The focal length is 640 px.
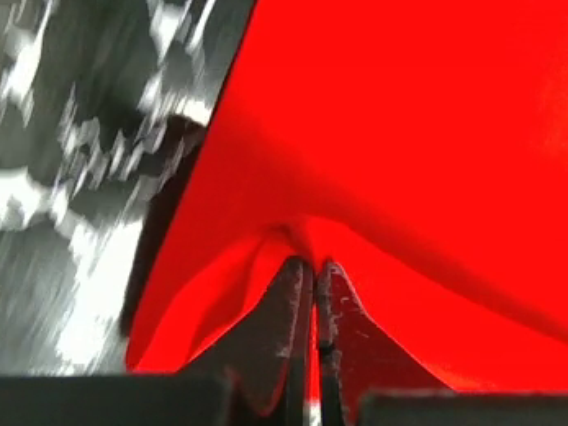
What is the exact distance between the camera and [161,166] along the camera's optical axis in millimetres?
206

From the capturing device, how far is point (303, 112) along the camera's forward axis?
193 millimetres

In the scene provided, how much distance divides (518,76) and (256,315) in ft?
0.562

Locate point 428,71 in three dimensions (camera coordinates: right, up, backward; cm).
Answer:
(4.6, 4.5, -19.9)

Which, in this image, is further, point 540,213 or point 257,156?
point 540,213

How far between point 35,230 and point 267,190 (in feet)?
0.235

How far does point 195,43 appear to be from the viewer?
0.198 metres

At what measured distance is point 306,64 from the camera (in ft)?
0.636

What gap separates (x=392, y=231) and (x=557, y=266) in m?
0.074

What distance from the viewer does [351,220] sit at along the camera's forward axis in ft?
0.680

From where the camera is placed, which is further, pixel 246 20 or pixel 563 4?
pixel 563 4

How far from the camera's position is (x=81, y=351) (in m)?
0.214

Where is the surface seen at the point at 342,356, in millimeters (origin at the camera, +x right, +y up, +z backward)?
(8, -20, -90)

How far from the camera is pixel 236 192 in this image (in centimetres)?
19.8

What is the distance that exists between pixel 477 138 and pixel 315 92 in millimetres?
60

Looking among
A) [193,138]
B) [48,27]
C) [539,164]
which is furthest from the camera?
[539,164]

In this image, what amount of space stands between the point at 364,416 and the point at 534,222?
208 mm

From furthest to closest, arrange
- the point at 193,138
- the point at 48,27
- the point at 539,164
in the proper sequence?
the point at 539,164 > the point at 193,138 > the point at 48,27

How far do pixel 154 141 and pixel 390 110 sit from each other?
75 millimetres

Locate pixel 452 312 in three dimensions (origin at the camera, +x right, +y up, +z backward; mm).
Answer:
(62, -36, -230)

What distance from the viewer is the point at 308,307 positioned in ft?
0.379

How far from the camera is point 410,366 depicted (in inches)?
3.41

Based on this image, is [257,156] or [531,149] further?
[531,149]
